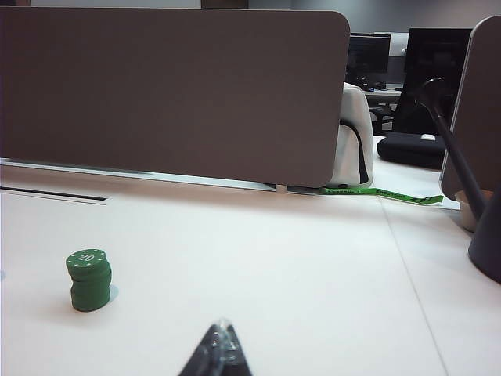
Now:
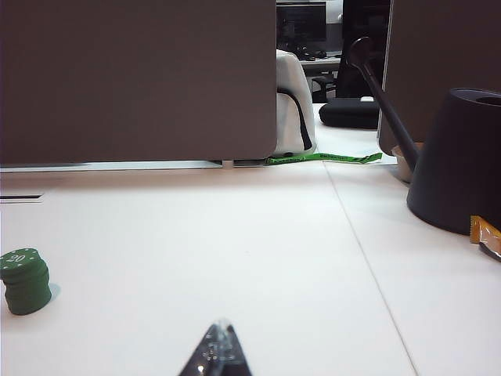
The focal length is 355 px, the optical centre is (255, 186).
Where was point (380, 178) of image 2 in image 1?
[440, 223]
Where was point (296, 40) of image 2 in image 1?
[356, 70]
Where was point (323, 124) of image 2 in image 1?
[380, 158]
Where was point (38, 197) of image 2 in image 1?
[104, 199]
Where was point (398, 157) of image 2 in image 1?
[462, 203]
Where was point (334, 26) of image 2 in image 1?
[397, 59]
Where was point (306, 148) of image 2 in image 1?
[362, 182]
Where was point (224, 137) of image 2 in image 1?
[281, 162]
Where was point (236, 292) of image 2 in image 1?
[284, 322]
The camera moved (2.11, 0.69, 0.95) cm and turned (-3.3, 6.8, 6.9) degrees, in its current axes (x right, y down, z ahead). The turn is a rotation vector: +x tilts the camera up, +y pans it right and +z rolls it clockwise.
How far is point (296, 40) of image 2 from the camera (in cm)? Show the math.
Match in image 1: (356, 70)
Lens distortion: small
Without the rotation = (356, 70) rotated by (3.3, -6.8, -6.9) degrees = (298, 41)
Disparity in x = 298 - 296 = 2 px, too small to triangulate
Depth: about 361.5 cm
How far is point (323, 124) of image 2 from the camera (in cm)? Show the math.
Match in image 1: (380, 158)
Lens distortion: small
Without the rotation = (380, 158) rotated by (3.3, -6.8, -6.9) degrees = (330, 127)
Disparity in x = 330 - 323 = 7 px, too small to triangulate
Depth: about 106.4 cm
